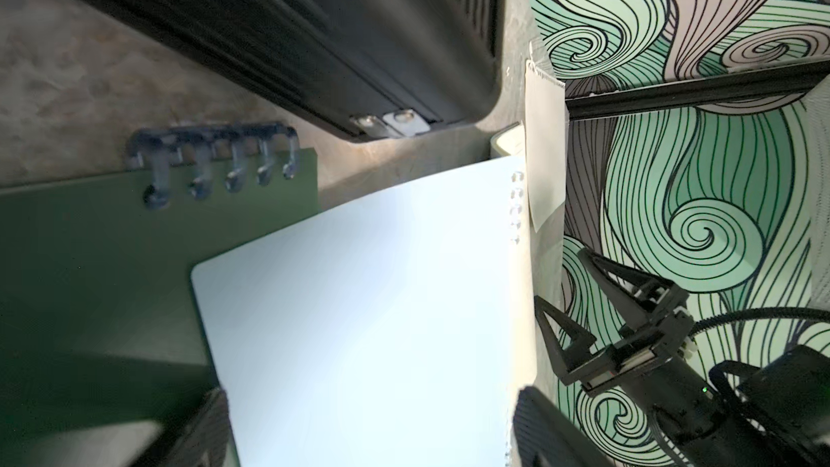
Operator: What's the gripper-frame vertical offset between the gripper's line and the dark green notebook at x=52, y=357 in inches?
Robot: Target offset 1.3 in up.
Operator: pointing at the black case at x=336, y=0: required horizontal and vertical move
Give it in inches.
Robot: 0.3 in to the left and 3.6 in up should do it.
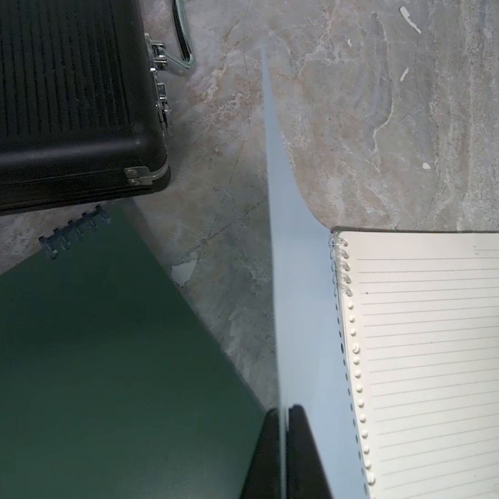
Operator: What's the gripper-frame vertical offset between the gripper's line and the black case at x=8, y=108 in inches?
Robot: Target offset 2.9 in up.
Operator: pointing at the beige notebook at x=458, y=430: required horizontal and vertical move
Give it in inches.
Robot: 5.3 in to the right and 5.5 in down should do it.
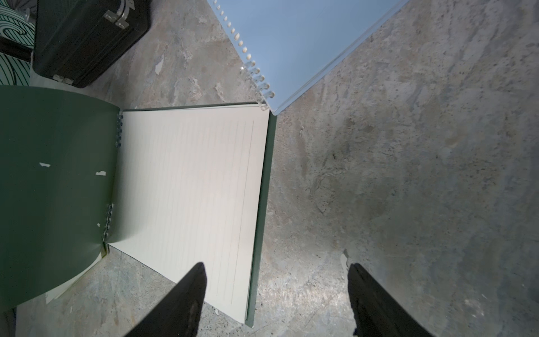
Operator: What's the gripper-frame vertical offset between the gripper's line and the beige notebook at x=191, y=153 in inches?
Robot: Target offset 0.2 in up.
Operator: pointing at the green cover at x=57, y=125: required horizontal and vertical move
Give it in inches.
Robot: 9.3 in to the left and 1.3 in up should do it.
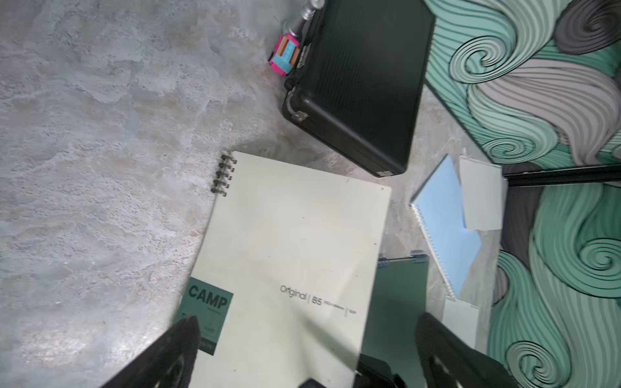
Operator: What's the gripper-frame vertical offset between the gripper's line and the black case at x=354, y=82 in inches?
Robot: Target offset 3.3 in up.
